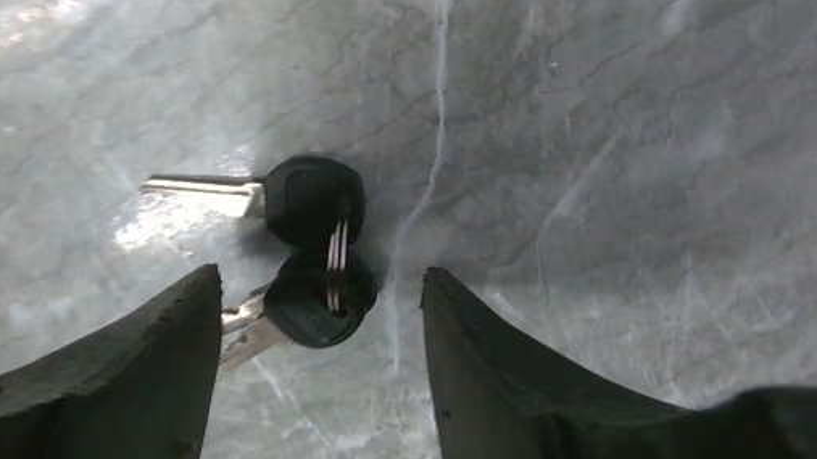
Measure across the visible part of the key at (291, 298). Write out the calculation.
Real span ≈ 2.1 cm
Edges: (283, 264), (302, 345)
Span in pixels = √((302 - 283)² + (345 - 264)²) = 83 px
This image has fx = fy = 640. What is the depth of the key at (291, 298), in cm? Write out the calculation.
Depth = focal length · real span / span in pixels = 640 · 2.1 / 83 = 16.2 cm
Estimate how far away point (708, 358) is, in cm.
15.4
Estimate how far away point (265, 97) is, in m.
0.141
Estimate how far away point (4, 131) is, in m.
0.154
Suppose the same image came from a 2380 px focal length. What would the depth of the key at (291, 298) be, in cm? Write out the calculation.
Depth = focal length · real span / span in pixels = 2380 · 2.1 / 83 = 60.2 cm
